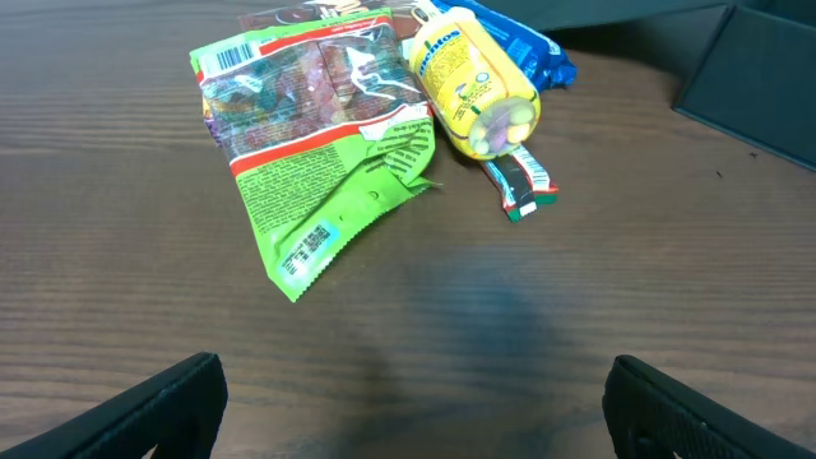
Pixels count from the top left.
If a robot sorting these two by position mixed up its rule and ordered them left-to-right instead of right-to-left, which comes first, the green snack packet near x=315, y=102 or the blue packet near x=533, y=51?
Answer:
the green snack packet
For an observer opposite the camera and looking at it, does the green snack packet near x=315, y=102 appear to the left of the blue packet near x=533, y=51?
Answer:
no
